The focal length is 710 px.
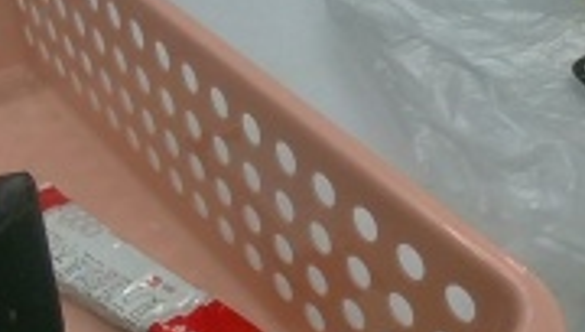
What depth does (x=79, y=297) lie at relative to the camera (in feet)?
0.726

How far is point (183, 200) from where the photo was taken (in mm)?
244

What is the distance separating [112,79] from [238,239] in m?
0.079

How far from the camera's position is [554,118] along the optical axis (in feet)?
0.995

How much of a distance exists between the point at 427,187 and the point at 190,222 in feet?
0.299

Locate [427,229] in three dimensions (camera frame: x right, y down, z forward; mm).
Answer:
(28, 13, 144)

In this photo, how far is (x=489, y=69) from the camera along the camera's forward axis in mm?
330

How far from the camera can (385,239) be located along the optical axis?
0.156 metres

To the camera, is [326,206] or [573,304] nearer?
[326,206]

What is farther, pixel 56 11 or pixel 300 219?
pixel 56 11

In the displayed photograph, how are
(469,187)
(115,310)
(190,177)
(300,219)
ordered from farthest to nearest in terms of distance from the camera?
(469,187) → (190,177) → (115,310) → (300,219)

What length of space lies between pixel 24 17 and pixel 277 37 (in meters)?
0.112

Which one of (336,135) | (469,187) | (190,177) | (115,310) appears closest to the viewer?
(336,135)

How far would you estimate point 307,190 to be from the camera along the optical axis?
17.6 centimetres

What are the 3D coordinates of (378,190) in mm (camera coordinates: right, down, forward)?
(19, 5, 153)

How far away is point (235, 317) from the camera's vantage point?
20.3cm

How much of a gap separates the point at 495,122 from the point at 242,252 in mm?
139

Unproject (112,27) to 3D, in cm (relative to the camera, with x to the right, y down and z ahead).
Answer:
(-5.7, -4.3, 24.0)

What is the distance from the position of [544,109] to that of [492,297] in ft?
0.645

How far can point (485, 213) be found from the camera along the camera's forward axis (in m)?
0.260

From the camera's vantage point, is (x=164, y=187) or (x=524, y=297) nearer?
(x=524, y=297)

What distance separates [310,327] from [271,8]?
0.717 ft

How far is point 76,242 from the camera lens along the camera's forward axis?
0.233m
